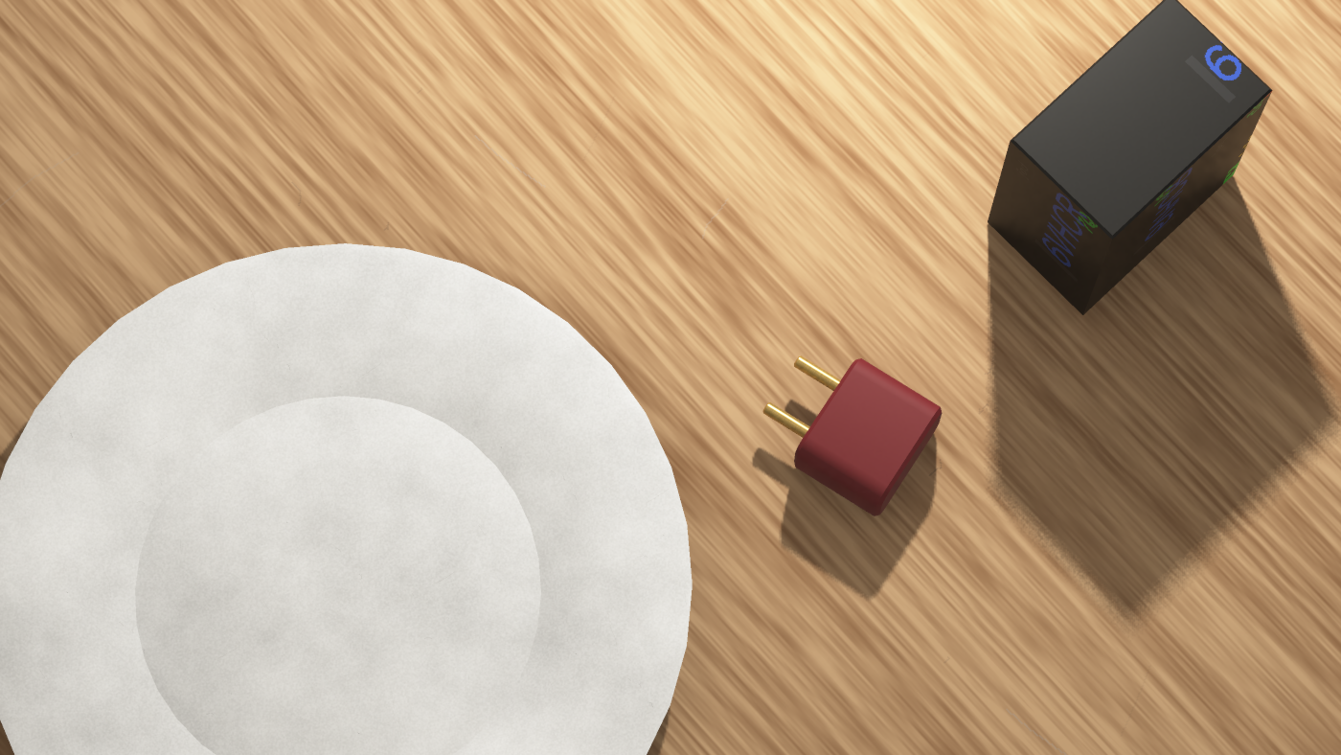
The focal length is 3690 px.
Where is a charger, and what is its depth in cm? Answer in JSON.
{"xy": [861, 433], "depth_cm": 119.8}
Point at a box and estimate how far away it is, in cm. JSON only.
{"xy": [1126, 153], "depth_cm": 116.3}
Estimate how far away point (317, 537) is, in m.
1.208
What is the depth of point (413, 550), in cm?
120.7
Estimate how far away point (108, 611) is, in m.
1.197
